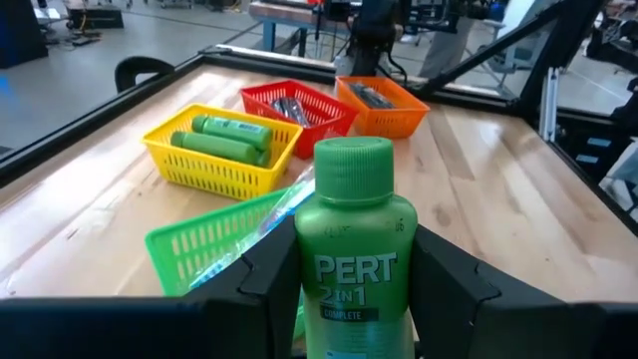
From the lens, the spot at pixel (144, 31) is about 11.7 feet away.
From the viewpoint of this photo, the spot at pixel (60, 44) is 9.7 feet away.
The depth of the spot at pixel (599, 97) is 10.5 feet.
